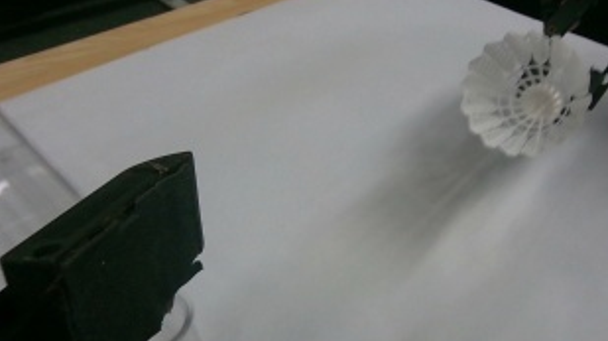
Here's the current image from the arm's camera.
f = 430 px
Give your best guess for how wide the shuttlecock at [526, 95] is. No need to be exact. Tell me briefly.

Looks like 3 inches.

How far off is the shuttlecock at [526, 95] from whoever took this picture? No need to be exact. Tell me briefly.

Roughly 10 inches.

